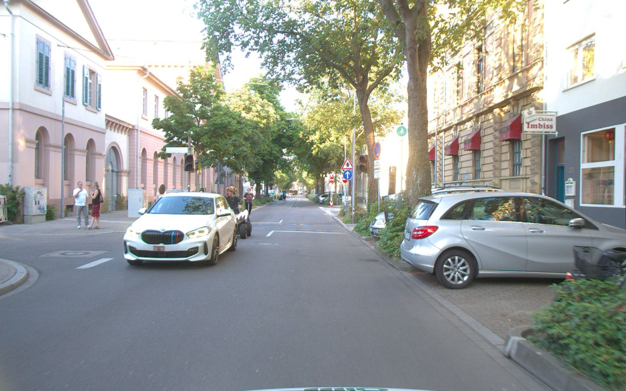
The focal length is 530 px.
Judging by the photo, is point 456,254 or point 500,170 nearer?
point 456,254

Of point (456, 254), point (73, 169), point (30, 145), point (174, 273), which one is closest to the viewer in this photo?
point (456, 254)

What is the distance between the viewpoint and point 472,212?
888 cm

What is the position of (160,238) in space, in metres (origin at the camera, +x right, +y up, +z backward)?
(-3.12, -0.88, -10.44)

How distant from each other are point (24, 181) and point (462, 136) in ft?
69.2

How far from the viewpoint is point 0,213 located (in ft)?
68.1

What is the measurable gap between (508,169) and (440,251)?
14.6 m

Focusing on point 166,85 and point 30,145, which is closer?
point 30,145

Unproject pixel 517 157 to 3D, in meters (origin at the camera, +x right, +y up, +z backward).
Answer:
(8.15, 1.37, -21.54)

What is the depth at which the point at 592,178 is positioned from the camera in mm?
16802

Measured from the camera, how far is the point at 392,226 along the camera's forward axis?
12.9m

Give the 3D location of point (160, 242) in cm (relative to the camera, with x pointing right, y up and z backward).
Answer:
(-307, -94, -1029)

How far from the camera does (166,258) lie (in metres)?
10.3

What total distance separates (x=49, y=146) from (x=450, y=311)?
21980 mm

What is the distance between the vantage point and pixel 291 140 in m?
67.5

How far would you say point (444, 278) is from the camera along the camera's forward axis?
8.78 metres

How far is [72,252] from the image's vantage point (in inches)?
503

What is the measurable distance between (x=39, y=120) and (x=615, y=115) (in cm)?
2185

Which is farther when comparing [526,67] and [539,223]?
[526,67]

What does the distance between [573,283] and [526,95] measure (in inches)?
670

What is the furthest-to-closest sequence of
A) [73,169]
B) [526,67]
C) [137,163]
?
1. [137,163]
2. [73,169]
3. [526,67]

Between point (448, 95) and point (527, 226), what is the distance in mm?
24026

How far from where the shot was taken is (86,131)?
27.6 metres
